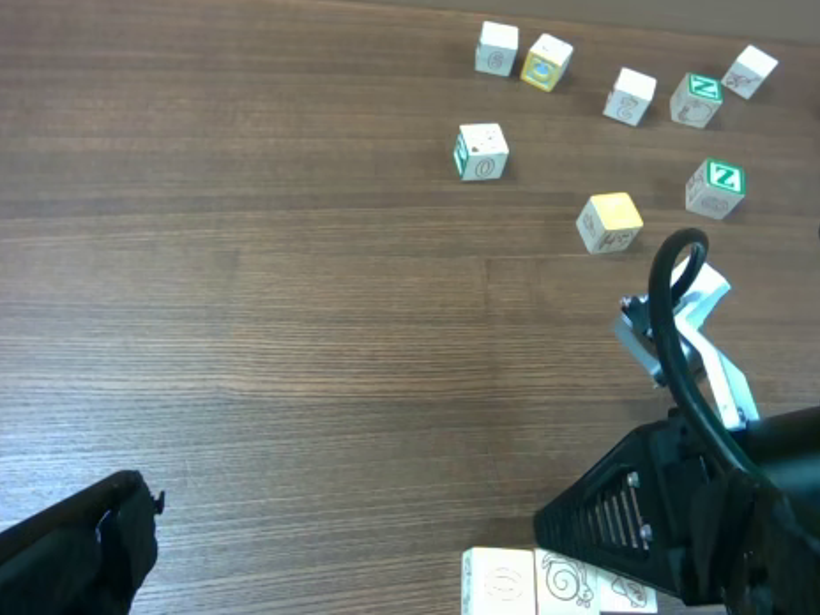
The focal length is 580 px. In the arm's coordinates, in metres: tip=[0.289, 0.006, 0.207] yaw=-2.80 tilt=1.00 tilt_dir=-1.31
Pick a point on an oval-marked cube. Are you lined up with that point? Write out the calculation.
Oval-marked cube: pixel (716, 184)
Where the gripper would land if lowered straight down: (373, 592)
Gap right in the image ≈ 0.237 m
Gap up in the image ≈ 0.272 m
Image right, in the arm's axes = (cos(yaw), sin(yaw)) = (cos(-2.80), sin(-2.80)) = (-0.942, -0.335)
Image up, in the arm's axes = (-sin(yaw), cos(yaw)) = (0.335, -0.942)
Move = gap right × image right + gap up × image up = 0.237 × (-0.942, -0.335) + 0.272 × (0.335, -0.942) = (-0.132, -0.336) m
Goal = tip + move = (0.289, 0.006) + (-0.132, -0.336) = (0.157, -0.330) m
Distance to move = √((-0.132)² + (-0.336)²) = 0.361 m
Lined up (within 0.02 m)? 0.361 ≥ 0.02, so no
